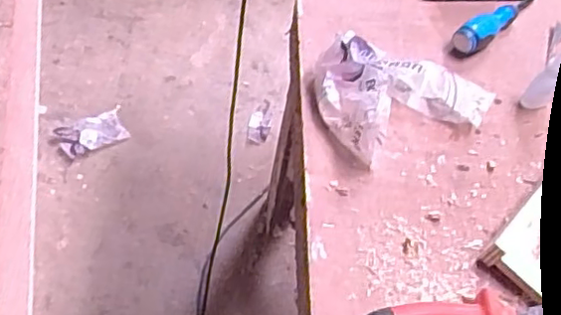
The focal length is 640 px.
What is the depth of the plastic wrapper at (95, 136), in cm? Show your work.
Opposite edges: (51, 141), (118, 116)
Physical size ≈ 18.2 cm
Apparent size = √((118 − 51)² + (141 − 116)²) = 72 px
Depth = focal length × physical size / apparent size = 640 × 18.2 / 72 = 161.8 cm
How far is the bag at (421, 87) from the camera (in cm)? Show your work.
Opposite edges: (328, 47), (477, 128)
Physical size ≈ 16.7 cm
Apparent size = √((477 − 328)² + (128 − 47)²) = 170 px
Depth = focal length × physical size / apparent size = 640 × 16.7 / 170 = 62.9 cm
